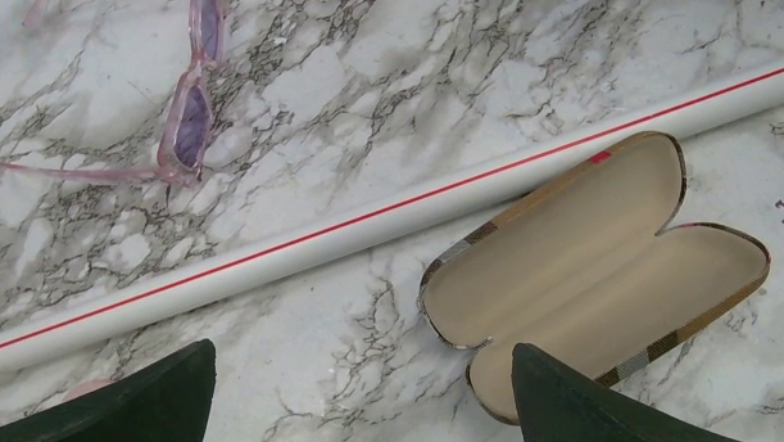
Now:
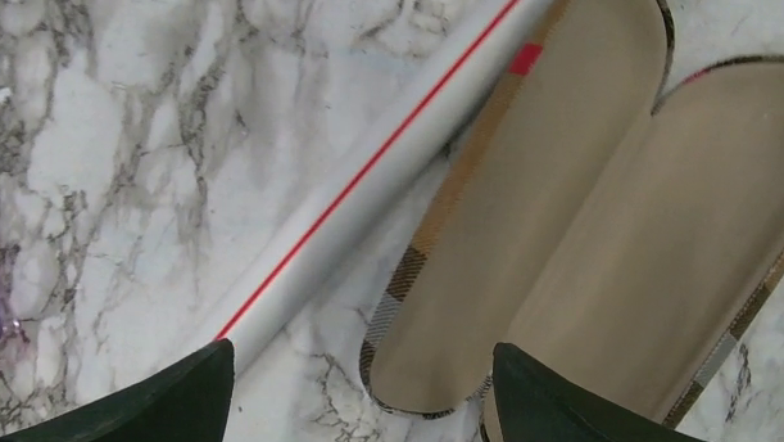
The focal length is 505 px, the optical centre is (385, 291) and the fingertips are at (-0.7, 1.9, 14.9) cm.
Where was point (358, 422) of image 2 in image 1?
[385, 334]
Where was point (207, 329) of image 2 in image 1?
[320, 225]
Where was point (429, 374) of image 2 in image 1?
[455, 314]
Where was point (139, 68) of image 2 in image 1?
[370, 66]
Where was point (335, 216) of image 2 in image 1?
[437, 197]
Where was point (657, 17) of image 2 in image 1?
[678, 182]
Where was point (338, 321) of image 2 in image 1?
[407, 265]
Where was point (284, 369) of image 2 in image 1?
[356, 278]
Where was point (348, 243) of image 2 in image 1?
[435, 220]
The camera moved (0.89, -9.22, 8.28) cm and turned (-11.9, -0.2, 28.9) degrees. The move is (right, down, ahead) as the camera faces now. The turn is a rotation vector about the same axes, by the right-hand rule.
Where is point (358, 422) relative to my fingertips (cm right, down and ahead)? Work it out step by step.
In image 1: (385, 334)
Lens distortion: small
With the camera's turn undone = (385, 334) rotated by (11.9, 0.2, -28.9) degrees = (382, 227)
Shift in y = 227 - 422 = -195 px
Pixels from centre = 227 - 291 = -64 px
Depth = (focal length * move down - pixels from centre * move ahead) / shift = (505 * (-9.22) - (-64) * 8.28) / (-195) = (-4656.1 - (-529.92)) / (-195) = -4126.18 / (-195) = 21.2 cm
Right of the camera = (x - centre x) * depth / focal length = (358 - 385) * 21.2 / 505 = -1.1 cm
Down from the camera = (y - centre y) * depth / focal length = (422 - 291) * 21.2 / 505 = 5.5 cm
From the fingertips = (right, down, depth) - fingertips = (-1.1, 5.5, 21.2) - (-0.7, 1.9, 14.9) = (-0.4, 3.6, 6.3) cm
Between the fingers? no
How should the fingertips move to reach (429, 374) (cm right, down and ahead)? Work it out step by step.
In image 1: (455, 314)
Lens distortion: small
With the camera's turn undone = (455, 314) rotated by (11.9, 0.2, -28.9) degrees = (434, 175)
Shift in y = 175 - 374 = -199 px
Pixels from centre = 175 - 291 = -116 px
Depth = (focal length * move down - pixels from centre * move ahead) / shift = (505 * (-9.22) - (-116) * 8.28) / (-199) = (-4656.1 - (-960.48)) / (-199) = -3695.62 / (-199) = 18.6 cm
Right of the camera = (x - centre x) * depth / focal length = (429 - 385) * 18.6 / 505 = 1.6 cm
Down from the camera = (y - centre y) * depth / focal length = (374 - 291) * 18.6 / 505 = 3.1 cm
From the fingertips = (right, down, depth) - fingertips = (1.6, 3.1, 18.6) - (-0.7, 1.9, 14.9) = (2.3, 1.2, 3.7) cm
Between the fingers? no
